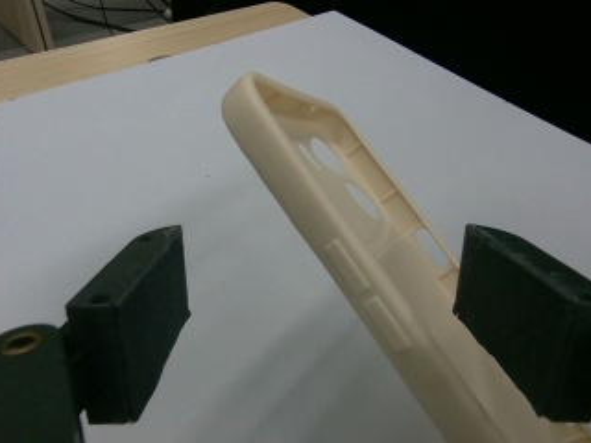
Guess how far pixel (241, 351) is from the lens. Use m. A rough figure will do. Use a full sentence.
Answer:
The depth of pixel (241, 351) is 0.20 metres.
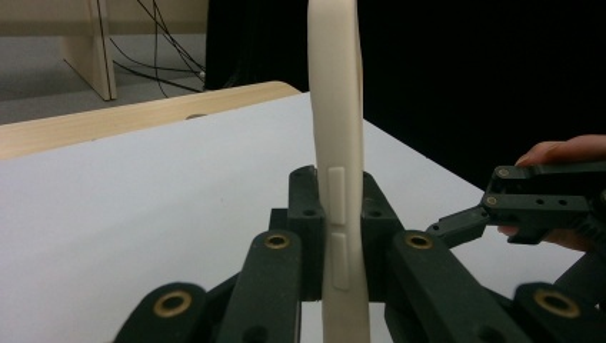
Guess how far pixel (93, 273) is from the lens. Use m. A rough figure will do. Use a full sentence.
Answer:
The depth of pixel (93, 273) is 0.23 metres.
